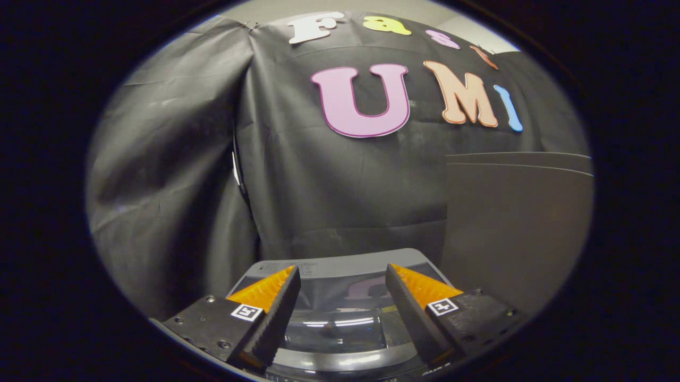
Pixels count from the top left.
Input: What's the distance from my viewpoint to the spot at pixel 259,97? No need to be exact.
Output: approximately 0.32 metres
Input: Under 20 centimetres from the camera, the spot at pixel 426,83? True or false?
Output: false
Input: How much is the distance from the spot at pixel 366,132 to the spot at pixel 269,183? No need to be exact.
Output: approximately 0.25 metres
